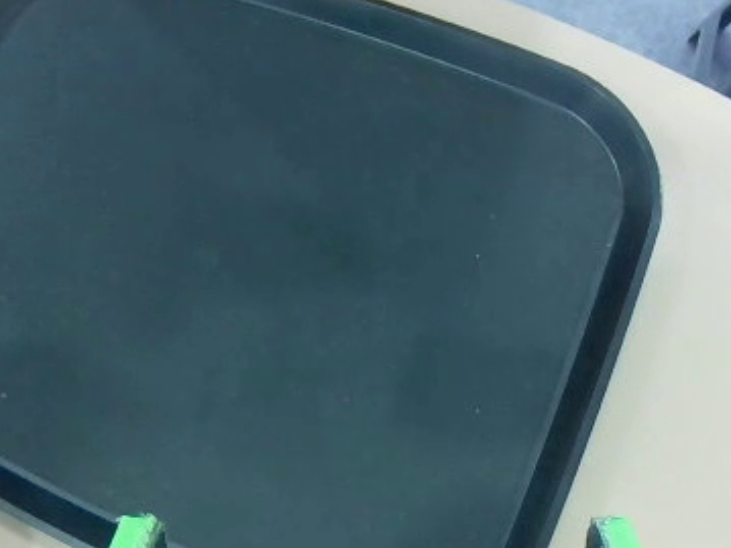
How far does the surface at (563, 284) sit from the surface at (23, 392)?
about 23.9 cm
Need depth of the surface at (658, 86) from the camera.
about 32.7 cm
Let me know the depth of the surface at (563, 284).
about 30.3 cm
